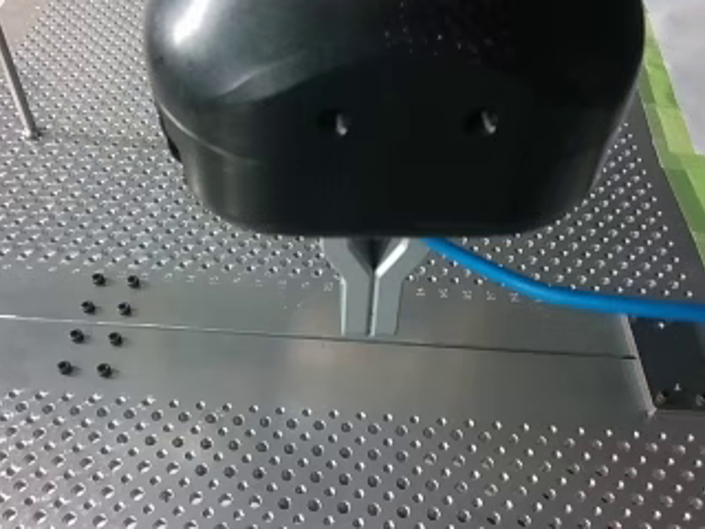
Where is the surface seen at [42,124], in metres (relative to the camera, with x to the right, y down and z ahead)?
(-0.330, -0.149, 0.706)

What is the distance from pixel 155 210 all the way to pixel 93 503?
28.5 cm

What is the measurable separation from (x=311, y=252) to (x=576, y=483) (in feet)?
0.937

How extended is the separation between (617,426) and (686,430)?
0.050 meters

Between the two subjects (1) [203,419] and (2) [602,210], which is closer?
(1) [203,419]

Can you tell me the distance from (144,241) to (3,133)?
0.756 feet

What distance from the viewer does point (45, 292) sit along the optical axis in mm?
556

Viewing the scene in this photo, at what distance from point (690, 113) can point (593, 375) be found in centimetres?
40.8

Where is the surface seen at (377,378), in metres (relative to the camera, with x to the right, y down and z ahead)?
(0.020, 0.088, 0.519)

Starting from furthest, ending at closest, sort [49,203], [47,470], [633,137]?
[633,137], [49,203], [47,470]

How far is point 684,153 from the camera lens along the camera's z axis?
28.75 inches

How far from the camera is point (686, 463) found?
48.5 cm

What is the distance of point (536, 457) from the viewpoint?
481 mm

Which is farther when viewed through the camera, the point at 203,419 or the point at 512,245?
the point at 512,245

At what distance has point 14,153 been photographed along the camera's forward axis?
0.672 m

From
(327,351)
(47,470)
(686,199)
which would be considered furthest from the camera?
(686,199)

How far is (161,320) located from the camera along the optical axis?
1.782 feet

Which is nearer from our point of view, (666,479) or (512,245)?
(666,479)

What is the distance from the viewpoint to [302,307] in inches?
22.06

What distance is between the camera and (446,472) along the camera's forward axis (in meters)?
0.471

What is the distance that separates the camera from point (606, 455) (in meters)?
0.486

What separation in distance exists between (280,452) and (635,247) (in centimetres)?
38.0

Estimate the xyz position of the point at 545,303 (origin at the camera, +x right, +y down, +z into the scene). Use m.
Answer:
(0.164, 0.033, 0.579)
